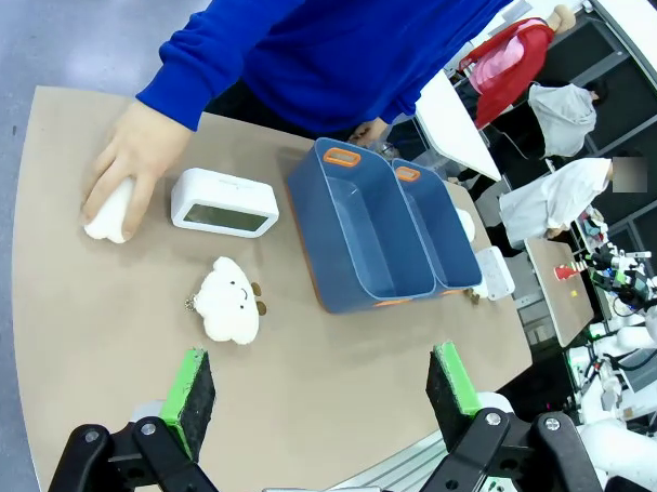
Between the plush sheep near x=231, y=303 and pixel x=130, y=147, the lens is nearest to pixel x=130, y=147.
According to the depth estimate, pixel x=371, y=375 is 59.2 centimetres from the camera.
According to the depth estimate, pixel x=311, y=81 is 71.8 centimetres from the camera.
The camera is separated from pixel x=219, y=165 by 57.4 centimetres.
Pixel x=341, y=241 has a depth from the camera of 54.7 centimetres.
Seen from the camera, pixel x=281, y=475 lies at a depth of 42.1 centimetres.
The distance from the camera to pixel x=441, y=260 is 86.1 centimetres.
